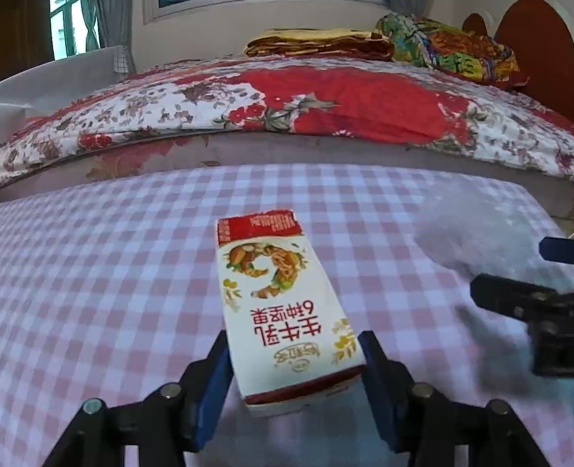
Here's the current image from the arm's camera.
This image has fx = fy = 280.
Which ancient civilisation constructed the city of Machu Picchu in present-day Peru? The Inca civilisation
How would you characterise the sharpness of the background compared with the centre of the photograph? Slightly softer and less sharp
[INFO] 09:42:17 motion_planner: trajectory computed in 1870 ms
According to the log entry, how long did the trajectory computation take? The trajectory computation took 1870 ms.
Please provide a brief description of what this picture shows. A red and white box with a picture of food on it lies on a checked surface near dark gripper fingers, with a bed bearing a floral cover in the background.
Seen from the camera, which is farther off, point 166,307 or point 237,301? Use a full sentence. Comparing point 166,307 with point 237,301, the object at greater depth is point 166,307.
Along the viewing direction, how far away is the checked worktop at 75,275? Use a full sentence. The checked worktop at 75,275 lies at roughly 0.189 m from the camera.
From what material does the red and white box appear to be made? It appears to be made of thin cardboard.
